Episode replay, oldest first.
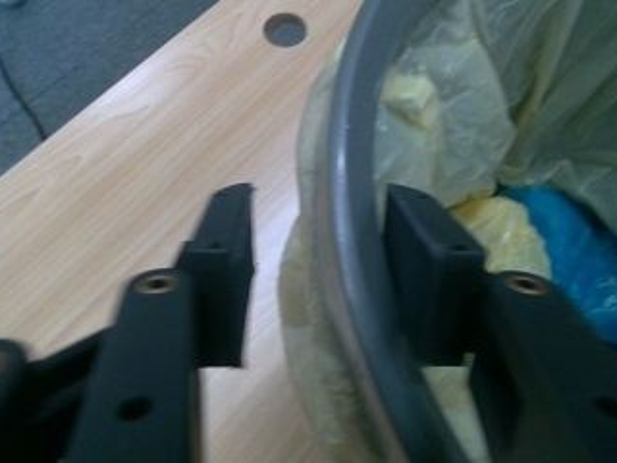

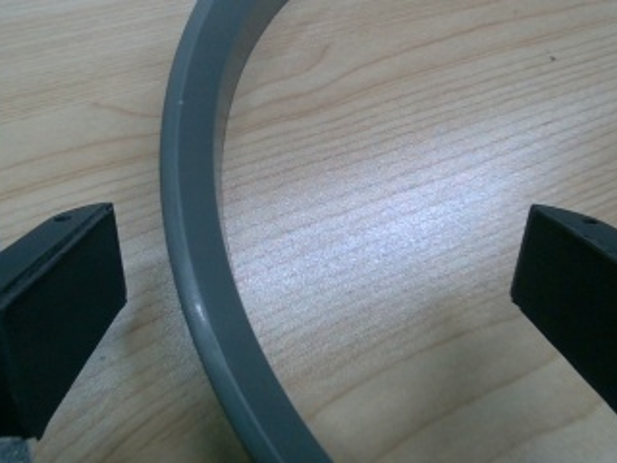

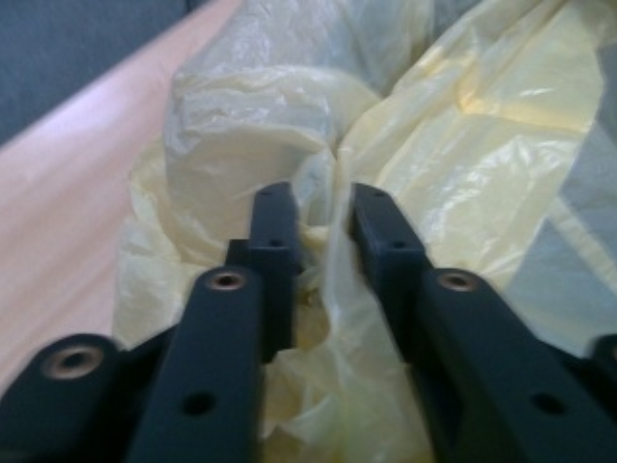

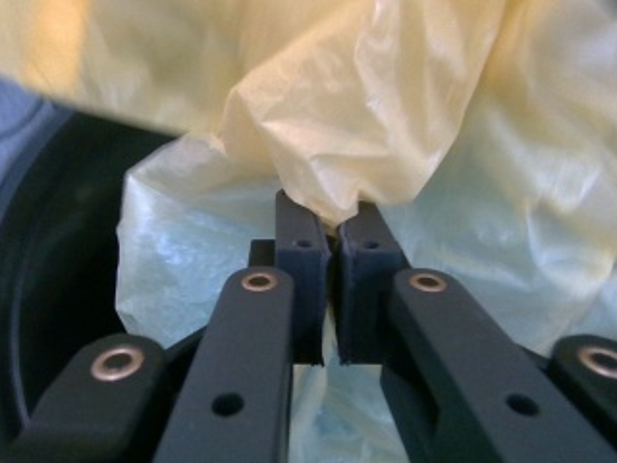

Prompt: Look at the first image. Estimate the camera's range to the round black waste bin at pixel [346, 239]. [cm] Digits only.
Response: 9.3

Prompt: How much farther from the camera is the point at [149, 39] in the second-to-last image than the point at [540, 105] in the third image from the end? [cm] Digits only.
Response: 112.9

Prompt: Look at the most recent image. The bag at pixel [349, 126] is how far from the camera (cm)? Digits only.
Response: 10.1

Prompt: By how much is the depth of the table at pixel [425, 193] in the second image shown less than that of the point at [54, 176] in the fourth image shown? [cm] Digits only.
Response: 3.6

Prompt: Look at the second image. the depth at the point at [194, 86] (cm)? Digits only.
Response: 10.4

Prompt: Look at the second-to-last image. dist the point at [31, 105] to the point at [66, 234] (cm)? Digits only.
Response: 99.9

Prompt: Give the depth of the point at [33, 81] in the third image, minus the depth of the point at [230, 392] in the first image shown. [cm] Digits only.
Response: 80.8

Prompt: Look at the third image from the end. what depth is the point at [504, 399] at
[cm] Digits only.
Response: 10.6

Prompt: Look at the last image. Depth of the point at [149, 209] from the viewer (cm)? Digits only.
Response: 13.1

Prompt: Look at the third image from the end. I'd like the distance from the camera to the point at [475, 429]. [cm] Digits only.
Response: 10.3

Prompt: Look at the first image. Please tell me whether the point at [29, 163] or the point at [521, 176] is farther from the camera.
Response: point at [29, 163]

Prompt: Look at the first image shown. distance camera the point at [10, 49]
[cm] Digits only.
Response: 118.9

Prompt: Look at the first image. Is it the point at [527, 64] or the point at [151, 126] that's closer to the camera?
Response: point at [527, 64]

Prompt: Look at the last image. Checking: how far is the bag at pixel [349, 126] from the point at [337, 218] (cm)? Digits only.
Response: 2.2

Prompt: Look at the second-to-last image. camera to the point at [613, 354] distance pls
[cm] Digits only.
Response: 6.5

